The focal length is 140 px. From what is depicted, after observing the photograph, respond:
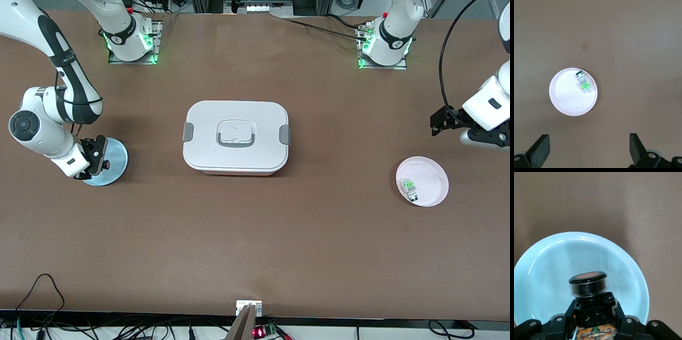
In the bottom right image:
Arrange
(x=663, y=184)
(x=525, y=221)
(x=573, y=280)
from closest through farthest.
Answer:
1. (x=573, y=280)
2. (x=663, y=184)
3. (x=525, y=221)

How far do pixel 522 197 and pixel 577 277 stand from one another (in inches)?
5.26

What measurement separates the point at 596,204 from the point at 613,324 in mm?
138

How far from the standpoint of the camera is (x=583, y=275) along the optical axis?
0.14 metres

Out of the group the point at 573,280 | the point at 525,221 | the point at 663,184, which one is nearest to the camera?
the point at 573,280

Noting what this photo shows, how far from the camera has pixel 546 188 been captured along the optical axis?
0.18 m

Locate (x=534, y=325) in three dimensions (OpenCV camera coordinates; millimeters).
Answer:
(-48, 52, 110)

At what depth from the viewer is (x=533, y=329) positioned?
0.11 m

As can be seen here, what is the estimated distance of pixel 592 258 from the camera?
0.19m

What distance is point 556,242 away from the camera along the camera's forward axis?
0.18 m

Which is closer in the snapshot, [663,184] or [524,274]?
[663,184]

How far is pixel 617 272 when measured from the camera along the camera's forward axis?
187mm

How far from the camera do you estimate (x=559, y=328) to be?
0.11 meters

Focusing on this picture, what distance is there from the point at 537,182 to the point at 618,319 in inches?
7.28

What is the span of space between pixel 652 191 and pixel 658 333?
0.15 metres

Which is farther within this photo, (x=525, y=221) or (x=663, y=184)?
(x=525, y=221)

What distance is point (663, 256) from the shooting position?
0.18m

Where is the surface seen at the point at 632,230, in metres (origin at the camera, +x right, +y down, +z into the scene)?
(0.044, -0.032, 0.182)

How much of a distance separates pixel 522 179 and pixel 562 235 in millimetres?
90

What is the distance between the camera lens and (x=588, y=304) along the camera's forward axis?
0.13m

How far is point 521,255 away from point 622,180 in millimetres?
166

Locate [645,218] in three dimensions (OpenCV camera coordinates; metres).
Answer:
(0.059, -0.048, 0.177)

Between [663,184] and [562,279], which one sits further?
[562,279]
